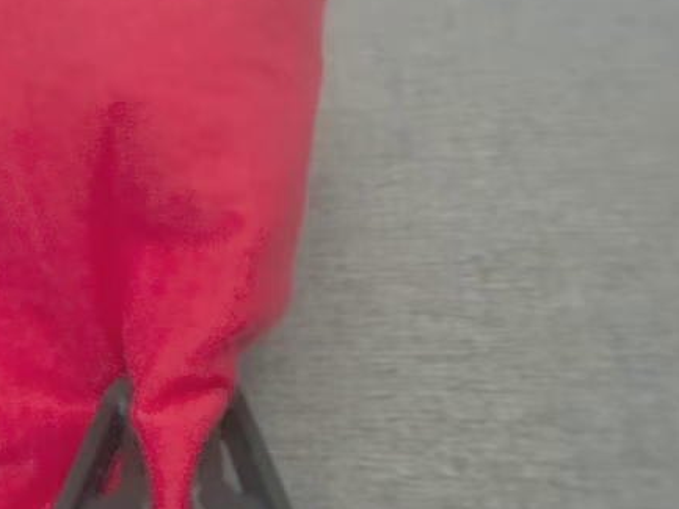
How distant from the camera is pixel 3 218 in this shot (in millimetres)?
100

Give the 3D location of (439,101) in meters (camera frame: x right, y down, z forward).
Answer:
(0.019, -0.031, 0.168)

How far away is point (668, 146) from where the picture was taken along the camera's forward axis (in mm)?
161

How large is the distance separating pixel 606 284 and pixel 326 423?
5.3 cm

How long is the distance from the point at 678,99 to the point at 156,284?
4.70 inches

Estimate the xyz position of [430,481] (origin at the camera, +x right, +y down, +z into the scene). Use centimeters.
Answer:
(1.3, 3.3, 11.6)

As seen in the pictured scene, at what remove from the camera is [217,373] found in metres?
0.091

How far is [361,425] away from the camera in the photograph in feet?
0.397

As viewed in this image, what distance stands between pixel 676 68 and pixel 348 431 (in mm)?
108

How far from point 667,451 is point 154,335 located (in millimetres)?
77

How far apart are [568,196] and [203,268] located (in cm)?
8.1

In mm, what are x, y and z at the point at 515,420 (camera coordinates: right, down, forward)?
(26, 25, 123)

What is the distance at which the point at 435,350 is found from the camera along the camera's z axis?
130mm

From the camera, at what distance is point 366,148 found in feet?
0.517

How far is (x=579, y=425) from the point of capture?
0.123 m

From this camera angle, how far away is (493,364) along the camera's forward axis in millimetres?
129

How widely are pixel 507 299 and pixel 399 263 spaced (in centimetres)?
1.8

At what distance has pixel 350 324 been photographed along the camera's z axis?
0.432 ft
